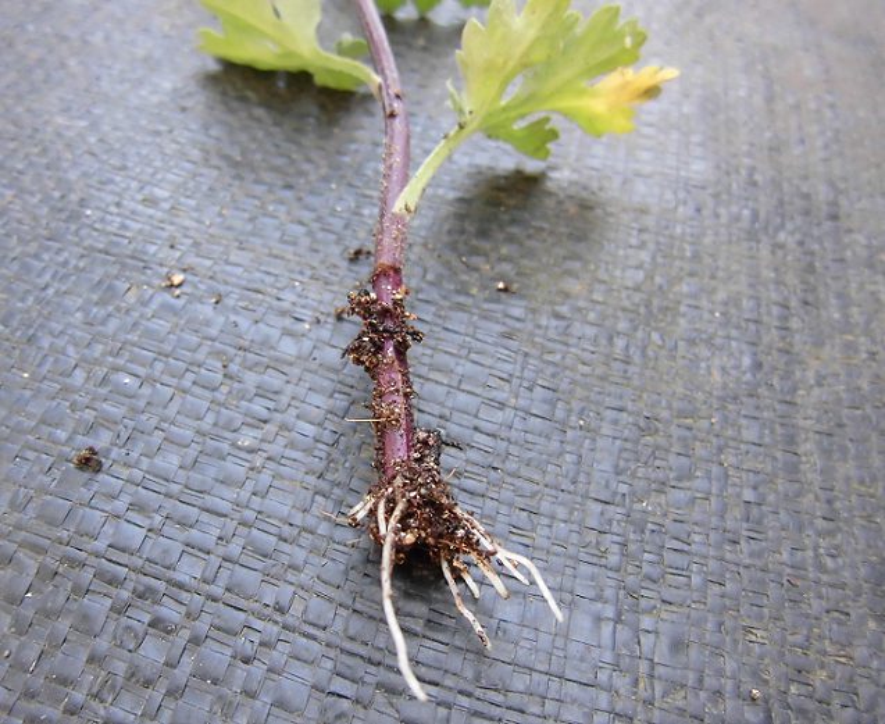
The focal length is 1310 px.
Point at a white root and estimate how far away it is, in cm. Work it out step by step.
Location: (389, 603)
Edges: (396, 505), (417, 698)
Size in pixels = √((417 - 396)² + (698 - 505)²) = 194 px
Real size ≈ 2.0 cm
Depth = focal length · real size / size in pixels = 1310 · 2.0 / 194 = 13.5 cm
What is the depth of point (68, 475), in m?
0.15
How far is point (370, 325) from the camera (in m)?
0.16
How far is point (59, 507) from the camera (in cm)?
14.9
